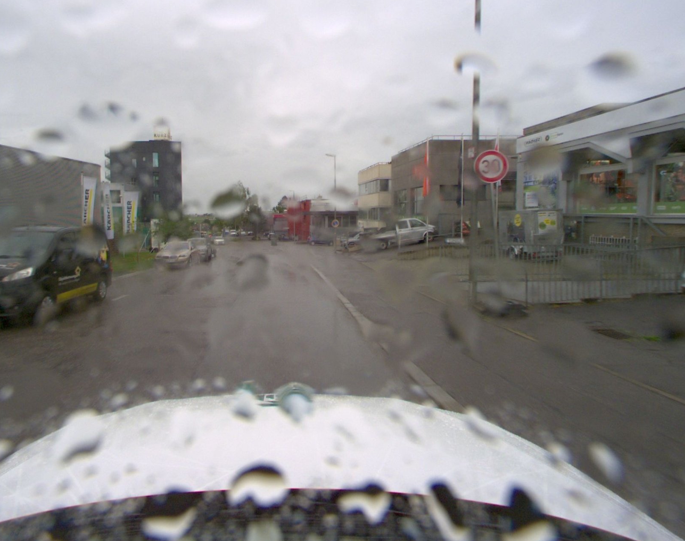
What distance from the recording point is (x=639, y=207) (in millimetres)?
17896

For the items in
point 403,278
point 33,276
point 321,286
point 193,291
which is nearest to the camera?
point 33,276

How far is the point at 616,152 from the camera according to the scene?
17.6 meters

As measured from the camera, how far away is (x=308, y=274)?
55.9ft

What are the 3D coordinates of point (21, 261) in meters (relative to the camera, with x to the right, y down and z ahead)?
(-5.57, -0.12, 6.30)

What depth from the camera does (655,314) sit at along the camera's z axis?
8.10 meters

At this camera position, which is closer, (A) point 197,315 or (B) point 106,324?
(B) point 106,324

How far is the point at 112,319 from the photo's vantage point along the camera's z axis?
7.24 metres

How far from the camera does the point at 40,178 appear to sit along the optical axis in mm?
25710

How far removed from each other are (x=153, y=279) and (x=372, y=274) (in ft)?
26.5

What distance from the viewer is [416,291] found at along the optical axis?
36.2ft

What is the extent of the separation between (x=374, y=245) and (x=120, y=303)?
24.3 m

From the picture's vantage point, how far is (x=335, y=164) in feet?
107

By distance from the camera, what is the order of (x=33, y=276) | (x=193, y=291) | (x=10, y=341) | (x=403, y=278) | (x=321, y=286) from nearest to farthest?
(x=10, y=341) < (x=33, y=276) < (x=193, y=291) < (x=321, y=286) < (x=403, y=278)

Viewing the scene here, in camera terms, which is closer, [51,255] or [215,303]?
[51,255]

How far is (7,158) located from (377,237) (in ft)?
82.4

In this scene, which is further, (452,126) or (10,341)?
(452,126)

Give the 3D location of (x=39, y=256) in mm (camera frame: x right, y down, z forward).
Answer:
(-5562, -226, 6719)

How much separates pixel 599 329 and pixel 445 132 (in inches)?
160

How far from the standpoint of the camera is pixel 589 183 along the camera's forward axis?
2143 cm

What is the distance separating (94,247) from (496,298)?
10.1 meters

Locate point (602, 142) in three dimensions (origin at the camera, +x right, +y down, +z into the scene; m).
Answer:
(9.83, -4.99, 17.85)

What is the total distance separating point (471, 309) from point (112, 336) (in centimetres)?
651
